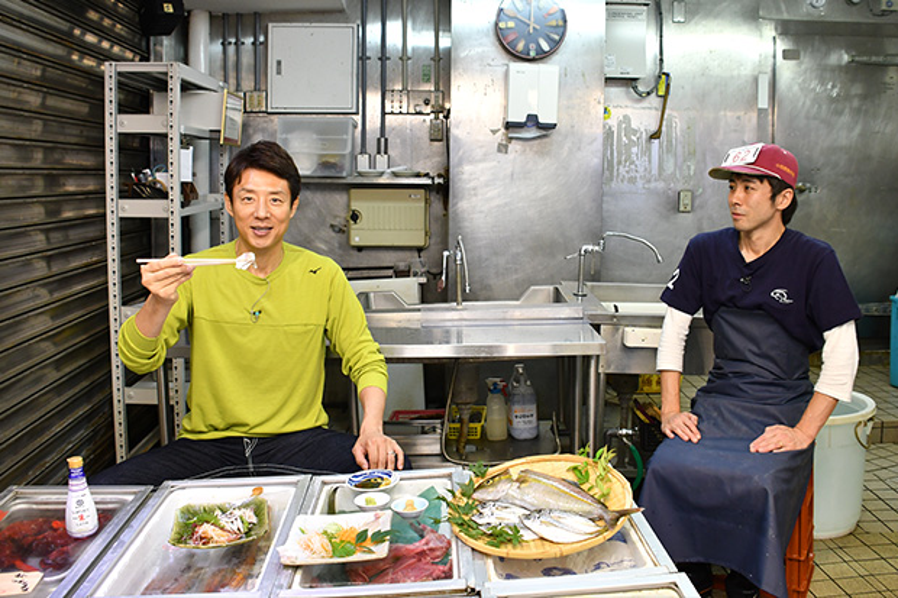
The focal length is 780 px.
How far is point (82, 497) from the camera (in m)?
1.764
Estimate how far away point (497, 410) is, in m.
3.748
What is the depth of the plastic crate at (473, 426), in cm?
376.2
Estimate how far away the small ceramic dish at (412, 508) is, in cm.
187.3
